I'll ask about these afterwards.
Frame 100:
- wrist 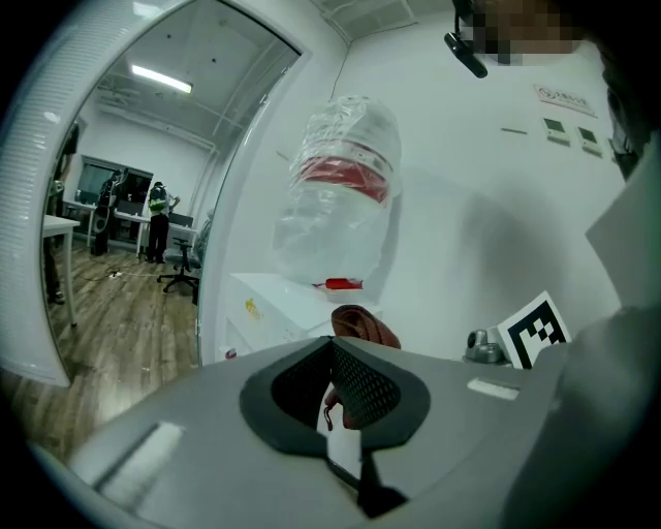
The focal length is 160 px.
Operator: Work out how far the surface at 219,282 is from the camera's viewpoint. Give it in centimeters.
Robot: 64.1
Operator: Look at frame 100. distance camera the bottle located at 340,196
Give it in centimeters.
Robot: 25.5
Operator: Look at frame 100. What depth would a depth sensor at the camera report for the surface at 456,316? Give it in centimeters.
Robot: 29.8
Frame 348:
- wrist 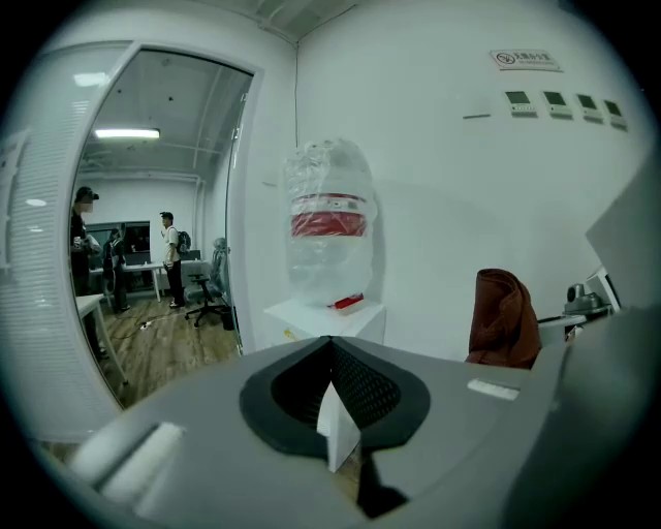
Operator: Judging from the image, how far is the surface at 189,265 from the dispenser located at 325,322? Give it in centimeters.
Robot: 391.8
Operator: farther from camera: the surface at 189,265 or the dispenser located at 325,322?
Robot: surface at 189,265
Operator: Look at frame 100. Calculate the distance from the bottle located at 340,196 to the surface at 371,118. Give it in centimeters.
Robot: 19.8
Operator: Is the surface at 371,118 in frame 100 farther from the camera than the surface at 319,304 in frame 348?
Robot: No
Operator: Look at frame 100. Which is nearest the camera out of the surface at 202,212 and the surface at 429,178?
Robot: surface at 429,178
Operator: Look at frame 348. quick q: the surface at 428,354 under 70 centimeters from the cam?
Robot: Yes
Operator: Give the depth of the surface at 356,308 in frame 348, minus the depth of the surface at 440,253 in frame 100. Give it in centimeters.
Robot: 8.8
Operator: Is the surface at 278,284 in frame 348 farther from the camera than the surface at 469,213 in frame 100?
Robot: Yes
